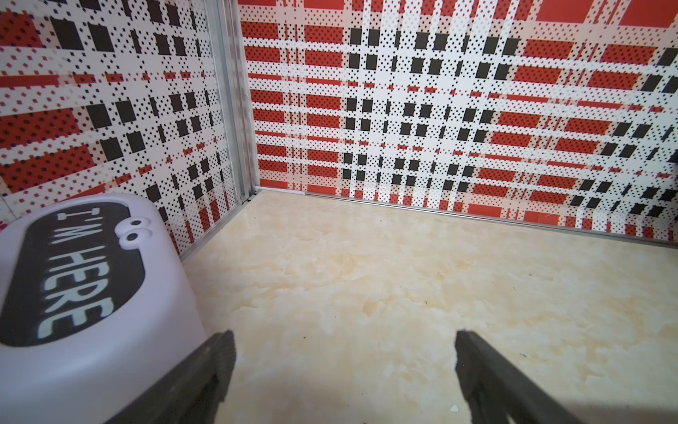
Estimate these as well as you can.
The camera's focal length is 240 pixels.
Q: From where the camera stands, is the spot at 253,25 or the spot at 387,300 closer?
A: the spot at 387,300
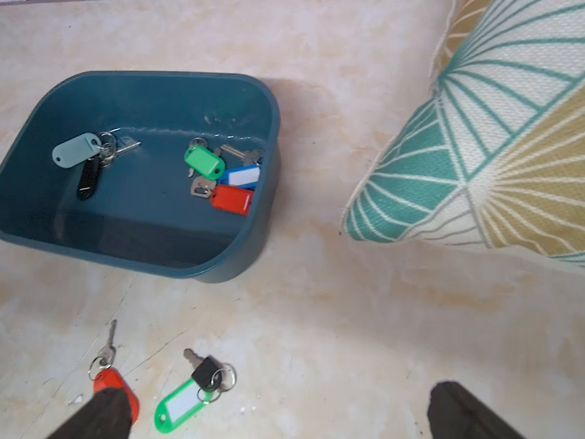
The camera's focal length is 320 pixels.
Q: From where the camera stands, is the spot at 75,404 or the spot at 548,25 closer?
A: the spot at 548,25
